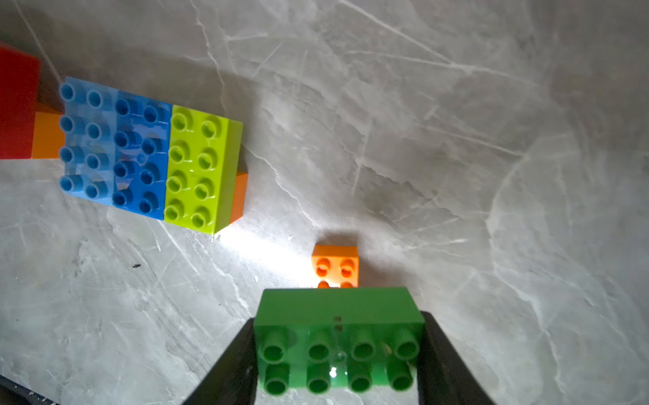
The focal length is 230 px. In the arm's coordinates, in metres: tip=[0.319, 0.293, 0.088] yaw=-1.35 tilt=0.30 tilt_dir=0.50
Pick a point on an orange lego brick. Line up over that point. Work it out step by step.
Orange lego brick: at (334, 260)
Going straight down, the gripper lands at: (324, 331)
Error right in the image ≈ 0.002 m
Error up in the image ≈ 0.004 m
Image right, in the arm's axes = (cos(yaw), sin(yaw)) = (cos(-1.35), sin(-1.35)) = (0.219, -0.976)
Image up, in the arm's axes = (-sin(yaw), cos(yaw)) = (0.976, 0.219)
Move = error right × image right + error up × image up = 0.002 × (0.219, -0.976) + 0.004 × (0.976, 0.219) = (0.004, -0.001) m
New position = tip + move = (0.319, 0.293) + (0.004, -0.001) = (0.323, 0.292) m
Length of the move = √(0.004² + (-0.001)²) = 0.004 m
Lined up before moving (within 0.02 m)? 0.004 < 0.02, so yes
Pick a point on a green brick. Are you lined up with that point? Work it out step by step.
Green brick: at (350, 329)
Going straight down, the gripper lands at: (324, 331)
Error right in the image ≈ 0.010 m
Error up in the image ≈ 0.009 m
Image right, in the arm's axes = (cos(yaw), sin(yaw)) = (cos(-1.35), sin(-1.35)) = (0.219, -0.976)
Image up, in the arm's axes = (-sin(yaw), cos(yaw)) = (0.976, 0.219)
Move = error right × image right + error up × image up = 0.010 × (0.219, -0.976) + 0.009 × (0.976, 0.219) = (0.011, -0.008) m
New position = tip + move = (0.319, 0.293) + (0.011, -0.008) = (0.330, 0.285) m
Length of the move = √(0.011² + (-0.008)²) = 0.014 m
Lined up (within 0.02 m)? 0.014 < 0.02, so yes
